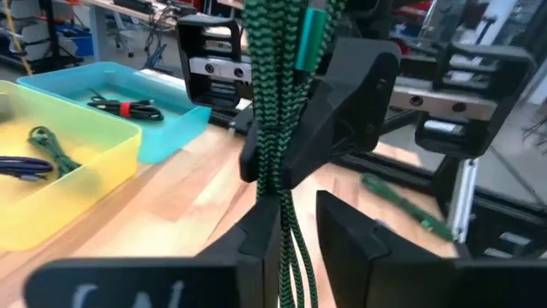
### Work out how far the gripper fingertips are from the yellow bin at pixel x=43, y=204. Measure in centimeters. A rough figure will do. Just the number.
30

